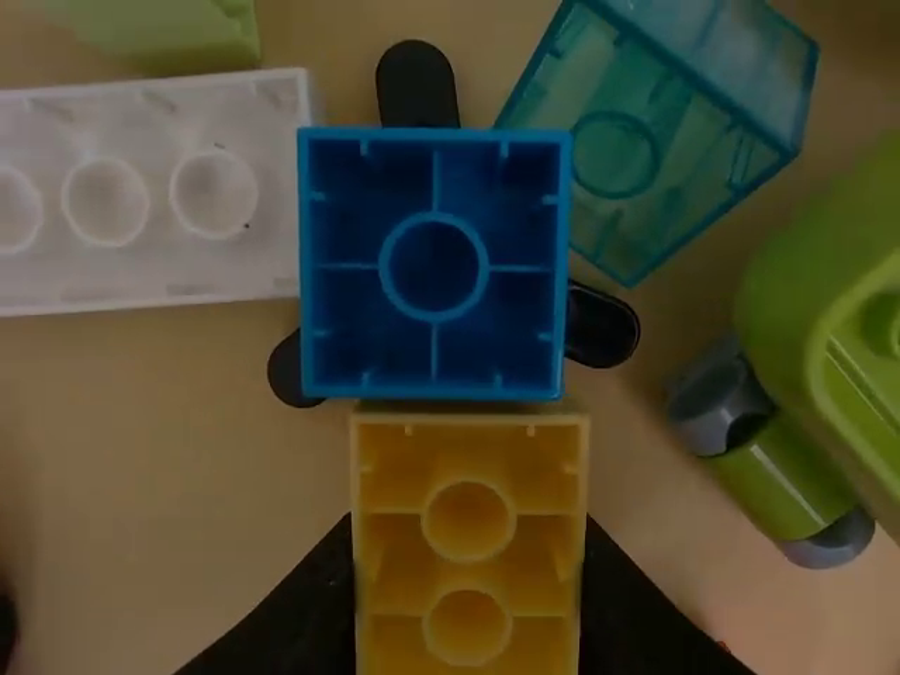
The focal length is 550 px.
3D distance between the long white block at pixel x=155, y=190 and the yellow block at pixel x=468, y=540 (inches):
3
